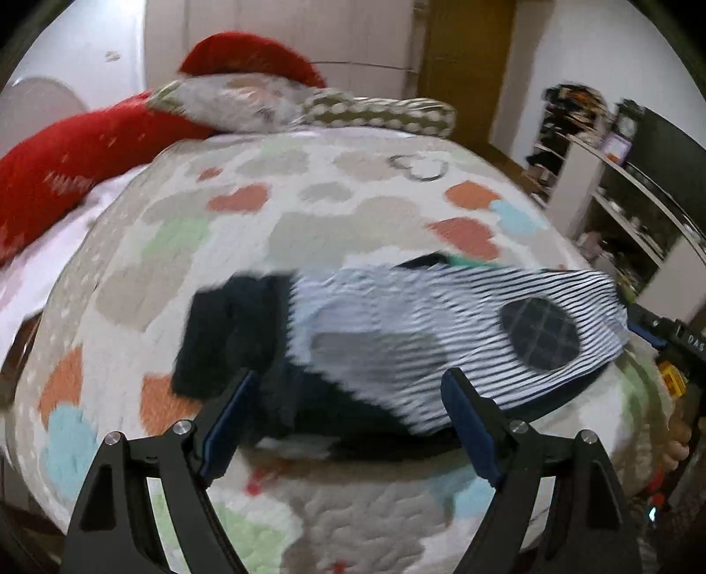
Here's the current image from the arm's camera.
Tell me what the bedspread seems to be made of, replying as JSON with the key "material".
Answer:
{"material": "quilted fabric"}
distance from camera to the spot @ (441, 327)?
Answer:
Roughly 19.9 cm.
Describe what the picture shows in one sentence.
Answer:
A gripper reaches over a bed with a patterned cover, where dark and striped clothing lies, with cushions at the far end and a cluttered shelf unit to the right.
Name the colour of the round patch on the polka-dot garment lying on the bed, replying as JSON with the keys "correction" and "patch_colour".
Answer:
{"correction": "the garment is striped, not polka-dot", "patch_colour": "dark grey"}
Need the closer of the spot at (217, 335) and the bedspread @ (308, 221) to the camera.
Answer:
It looks like the spot at (217, 335) is nearer.
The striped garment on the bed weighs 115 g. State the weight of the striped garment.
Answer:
115 g
